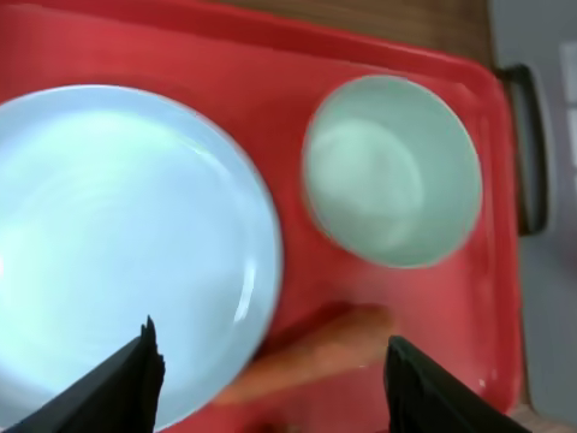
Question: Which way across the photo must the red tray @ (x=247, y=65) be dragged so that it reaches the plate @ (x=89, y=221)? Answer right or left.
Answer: Left

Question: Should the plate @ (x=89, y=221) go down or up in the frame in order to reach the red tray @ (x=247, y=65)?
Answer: Up

